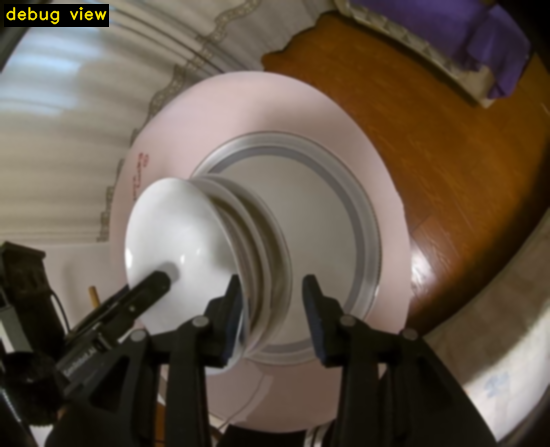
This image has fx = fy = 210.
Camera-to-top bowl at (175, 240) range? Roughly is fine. The camera is 15 centimetres from the top bowl at (175, 240).
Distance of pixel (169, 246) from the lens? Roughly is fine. Close to 15 centimetres.
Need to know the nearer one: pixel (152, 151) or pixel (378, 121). It looks like pixel (152, 151) is nearer.
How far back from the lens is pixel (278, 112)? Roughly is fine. Close to 18 centimetres.
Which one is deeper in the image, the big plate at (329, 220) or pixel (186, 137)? Pixel (186, 137) is further.
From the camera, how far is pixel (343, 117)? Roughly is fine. Looks like 15 centimetres.
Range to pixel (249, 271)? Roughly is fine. Pixel (249, 271) sits about 10 centimetres away.
